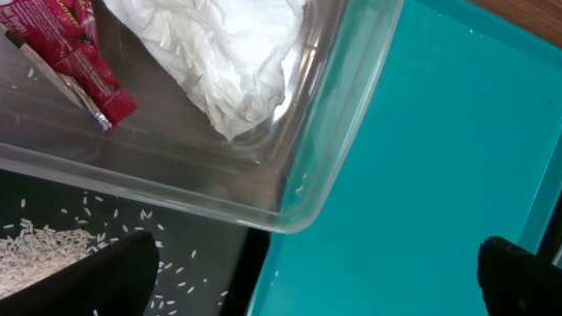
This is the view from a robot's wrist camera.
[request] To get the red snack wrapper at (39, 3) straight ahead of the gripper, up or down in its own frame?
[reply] up
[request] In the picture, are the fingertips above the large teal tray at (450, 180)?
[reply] no
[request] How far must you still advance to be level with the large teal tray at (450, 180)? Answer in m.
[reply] about 0.215 m
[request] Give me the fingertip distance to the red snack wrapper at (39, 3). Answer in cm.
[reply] about 21.7 cm
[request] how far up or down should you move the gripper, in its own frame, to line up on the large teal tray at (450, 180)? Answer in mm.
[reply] down by 125 mm
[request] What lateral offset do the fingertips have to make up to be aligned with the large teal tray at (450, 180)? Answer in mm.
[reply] right by 134 mm
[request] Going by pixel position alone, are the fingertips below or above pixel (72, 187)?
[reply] below
